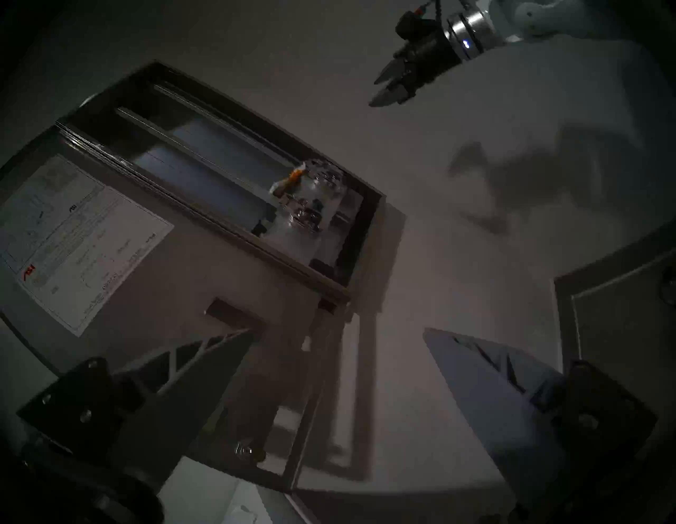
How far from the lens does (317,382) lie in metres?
0.382

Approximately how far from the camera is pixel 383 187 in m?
0.716

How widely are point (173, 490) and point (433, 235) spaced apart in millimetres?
796

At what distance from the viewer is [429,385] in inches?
20.29

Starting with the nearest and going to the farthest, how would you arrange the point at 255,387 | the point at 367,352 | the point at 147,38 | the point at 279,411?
the point at 255,387, the point at 279,411, the point at 367,352, the point at 147,38

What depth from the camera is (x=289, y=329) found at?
1.282 feet

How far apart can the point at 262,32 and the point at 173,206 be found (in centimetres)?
62.2

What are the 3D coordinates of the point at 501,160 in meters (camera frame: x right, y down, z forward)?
(0.499, -0.309, 0.719)

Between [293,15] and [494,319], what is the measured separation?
1010mm

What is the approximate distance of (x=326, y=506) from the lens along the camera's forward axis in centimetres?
34.4

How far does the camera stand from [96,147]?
1.161 ft

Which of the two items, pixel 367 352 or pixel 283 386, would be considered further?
pixel 367 352

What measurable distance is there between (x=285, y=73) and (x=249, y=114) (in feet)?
1.013

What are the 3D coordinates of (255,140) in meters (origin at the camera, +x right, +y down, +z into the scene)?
(-0.181, -0.271, 0.545)

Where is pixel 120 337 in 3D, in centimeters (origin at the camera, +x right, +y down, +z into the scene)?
(-26.4, 9.1, 27.3)

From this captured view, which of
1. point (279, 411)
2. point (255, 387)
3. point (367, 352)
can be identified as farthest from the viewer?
point (367, 352)

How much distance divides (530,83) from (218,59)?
86.8 cm

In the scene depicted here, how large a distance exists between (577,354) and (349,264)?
1026mm

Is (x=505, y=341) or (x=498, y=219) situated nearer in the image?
(x=505, y=341)

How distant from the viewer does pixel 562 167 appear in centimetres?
65.6

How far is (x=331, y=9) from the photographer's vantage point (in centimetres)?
54.7

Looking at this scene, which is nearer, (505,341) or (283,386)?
(283,386)

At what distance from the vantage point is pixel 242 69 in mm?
676
